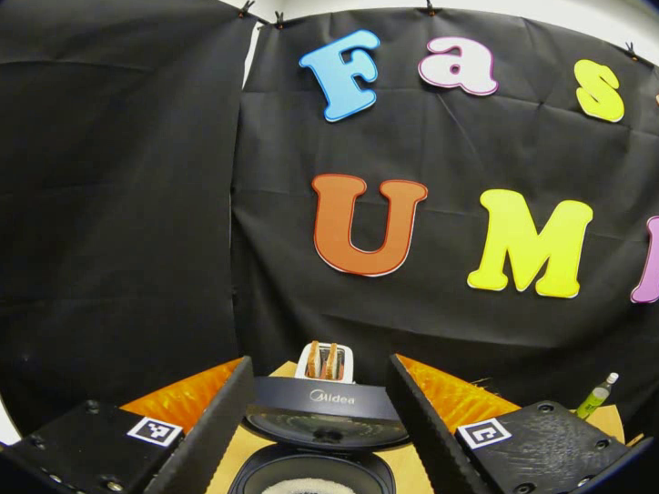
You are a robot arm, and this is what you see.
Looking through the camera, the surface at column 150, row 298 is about 70.0 centimeters away.
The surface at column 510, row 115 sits 57.5 centimeters from the camera.
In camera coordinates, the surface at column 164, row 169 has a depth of 66.9 centimeters.
